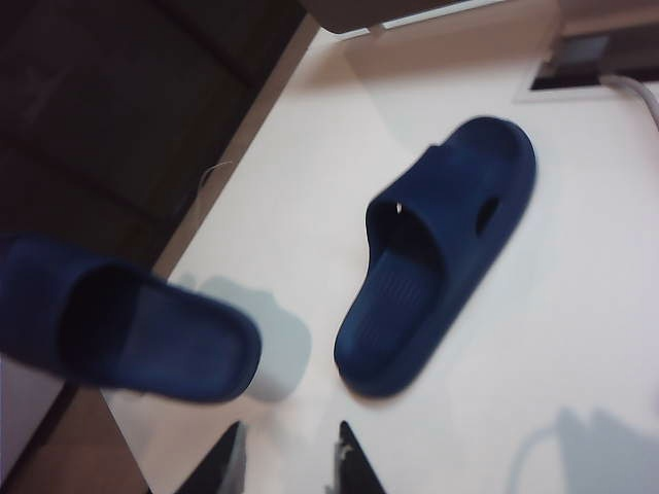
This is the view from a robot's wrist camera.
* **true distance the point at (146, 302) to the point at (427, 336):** 0.236 m
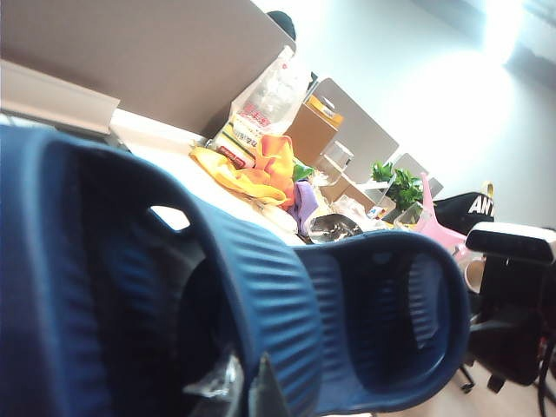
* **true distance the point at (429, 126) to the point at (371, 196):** 2.606 m
